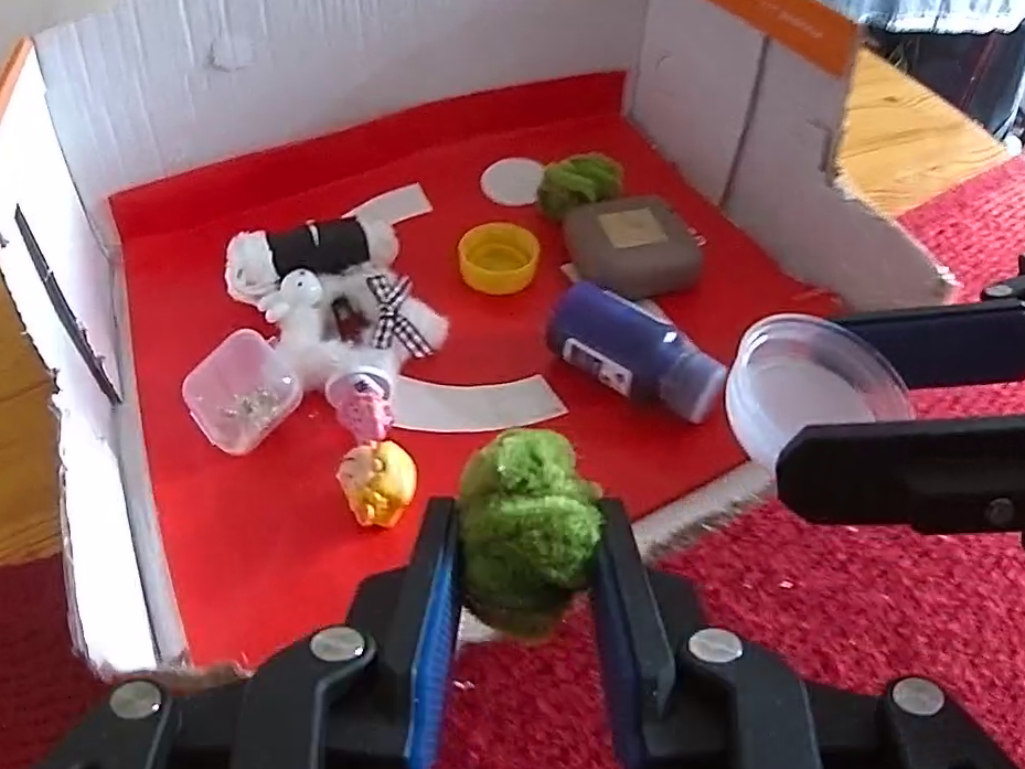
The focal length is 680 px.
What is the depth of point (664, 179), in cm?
31.3
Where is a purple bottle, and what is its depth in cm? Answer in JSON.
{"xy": [606, 335], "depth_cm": 21.5}
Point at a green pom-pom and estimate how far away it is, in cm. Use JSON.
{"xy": [575, 181], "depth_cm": 27.0}
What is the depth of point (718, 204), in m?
0.30
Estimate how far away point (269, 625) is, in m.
0.16
